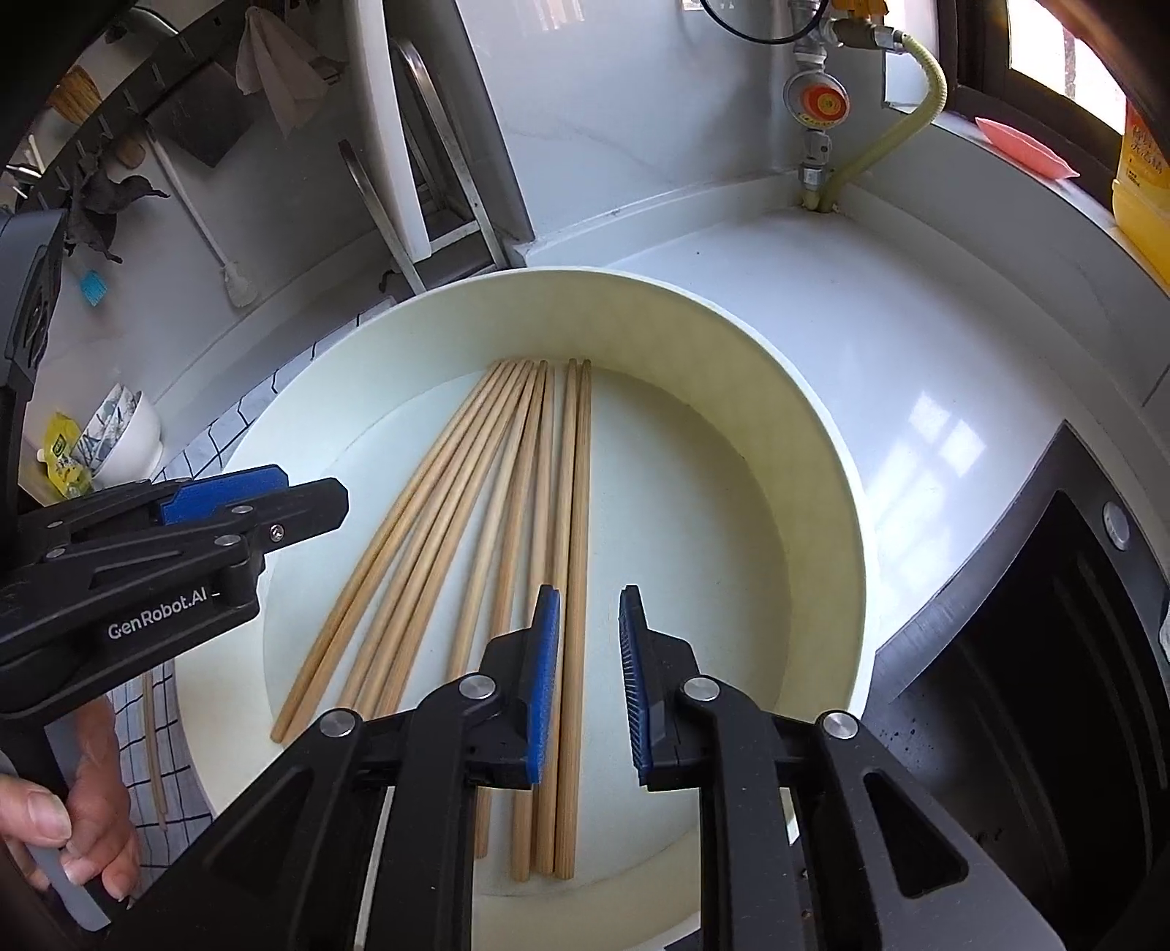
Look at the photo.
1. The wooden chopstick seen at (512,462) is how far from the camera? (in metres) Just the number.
0.210
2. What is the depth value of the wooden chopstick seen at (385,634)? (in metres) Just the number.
0.176
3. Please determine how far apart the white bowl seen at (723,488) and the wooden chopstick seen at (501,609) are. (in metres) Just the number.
0.104
